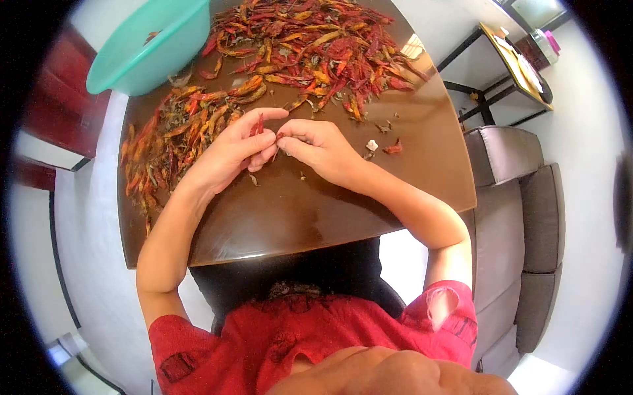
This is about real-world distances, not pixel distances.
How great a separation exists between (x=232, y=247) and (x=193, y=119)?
0.227 meters

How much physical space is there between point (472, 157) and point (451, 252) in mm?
671

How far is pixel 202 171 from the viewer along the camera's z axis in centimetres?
21.1

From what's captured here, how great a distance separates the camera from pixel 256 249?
1.032ft

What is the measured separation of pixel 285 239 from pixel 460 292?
290 millimetres

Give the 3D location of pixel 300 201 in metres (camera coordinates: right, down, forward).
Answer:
(-0.034, 0.001, 0.329)

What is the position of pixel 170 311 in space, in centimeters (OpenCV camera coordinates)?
(-23.1, 16.9, 21.1)

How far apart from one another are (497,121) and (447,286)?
196.4cm

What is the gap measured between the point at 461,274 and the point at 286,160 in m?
0.342

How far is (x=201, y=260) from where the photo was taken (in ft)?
0.956

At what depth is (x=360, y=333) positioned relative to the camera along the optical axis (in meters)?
0.243

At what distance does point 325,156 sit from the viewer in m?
0.238

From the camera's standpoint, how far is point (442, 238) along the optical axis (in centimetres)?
28.5

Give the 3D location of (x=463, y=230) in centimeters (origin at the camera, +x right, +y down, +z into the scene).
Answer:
(24.5, 5.1, 28.4)

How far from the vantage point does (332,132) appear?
0.780 feet

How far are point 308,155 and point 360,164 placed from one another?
66 millimetres

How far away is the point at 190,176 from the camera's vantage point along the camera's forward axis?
0.210 meters

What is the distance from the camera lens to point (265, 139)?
23.5 centimetres
